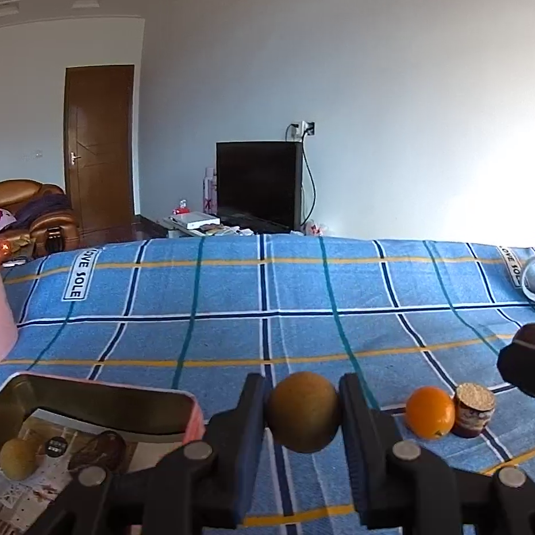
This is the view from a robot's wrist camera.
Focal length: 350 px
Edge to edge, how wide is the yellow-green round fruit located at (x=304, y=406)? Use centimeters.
Close to 2.4cm.
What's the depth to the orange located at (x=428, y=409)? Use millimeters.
219mm from the camera.
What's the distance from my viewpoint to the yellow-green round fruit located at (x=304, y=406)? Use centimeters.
About 10.6cm.
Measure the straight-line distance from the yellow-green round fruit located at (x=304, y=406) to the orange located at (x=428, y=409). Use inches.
Approximately 5.8in.
